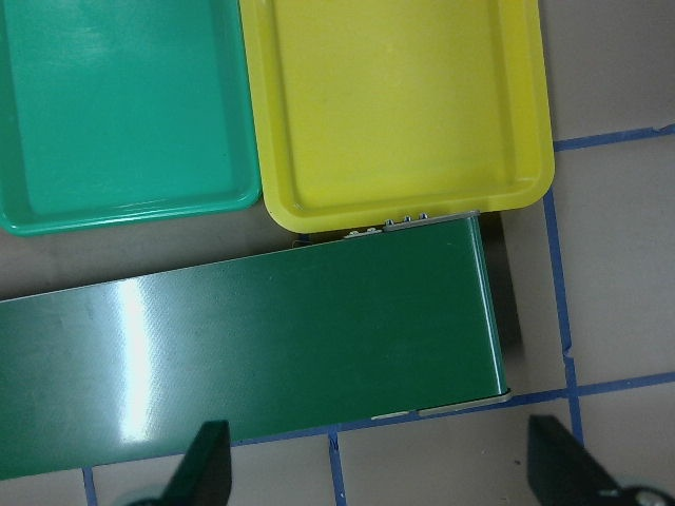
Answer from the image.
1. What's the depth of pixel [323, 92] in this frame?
around 18.4 inches
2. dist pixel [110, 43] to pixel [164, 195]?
around 6.0 inches
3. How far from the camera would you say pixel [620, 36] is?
around 18.3 inches
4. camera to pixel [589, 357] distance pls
around 18.8 inches
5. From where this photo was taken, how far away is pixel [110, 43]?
around 18.4 inches
